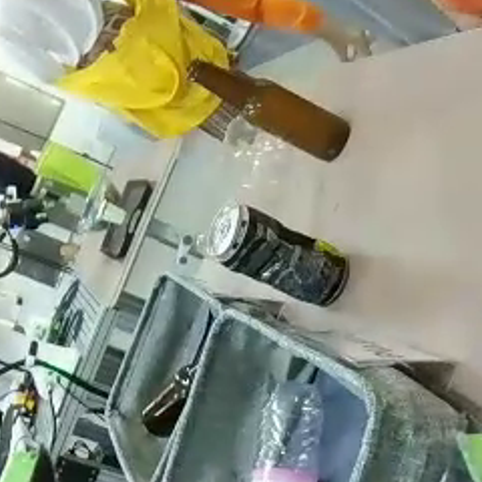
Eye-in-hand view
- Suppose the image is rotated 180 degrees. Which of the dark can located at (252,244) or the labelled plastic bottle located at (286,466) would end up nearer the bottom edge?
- the dark can
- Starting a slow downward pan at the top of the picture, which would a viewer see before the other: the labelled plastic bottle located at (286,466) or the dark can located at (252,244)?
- the dark can
